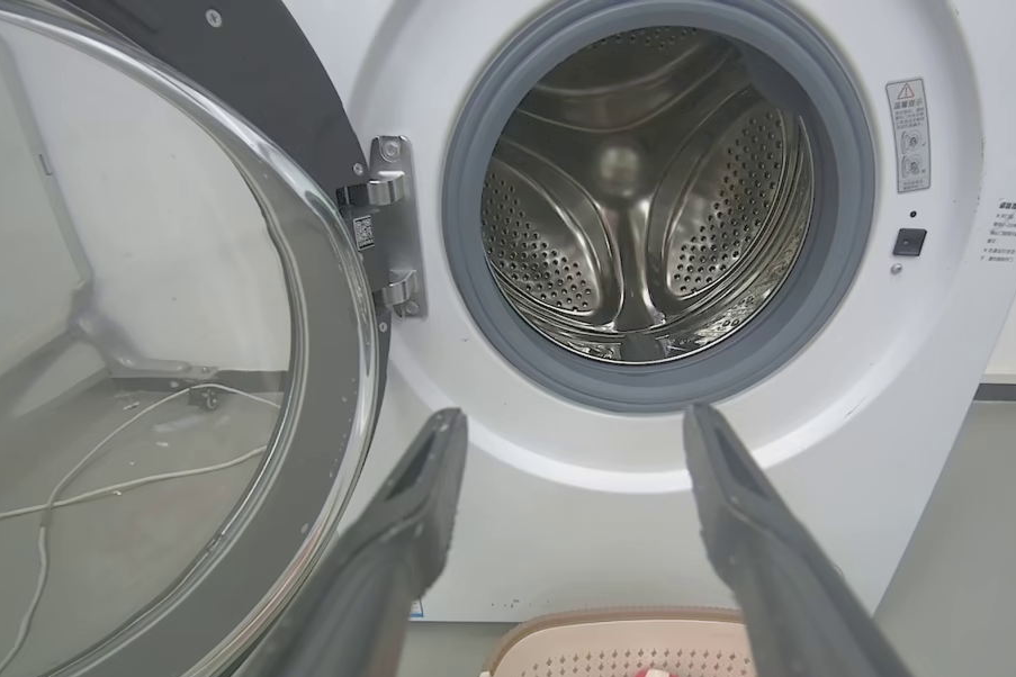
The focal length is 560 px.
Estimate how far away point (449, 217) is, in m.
0.436
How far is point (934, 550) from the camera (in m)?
0.804
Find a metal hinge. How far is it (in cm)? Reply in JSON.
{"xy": [378, 200], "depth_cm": 39.9}
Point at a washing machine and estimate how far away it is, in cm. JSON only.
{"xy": [268, 226], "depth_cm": 29.7}
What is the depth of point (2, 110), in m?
0.201
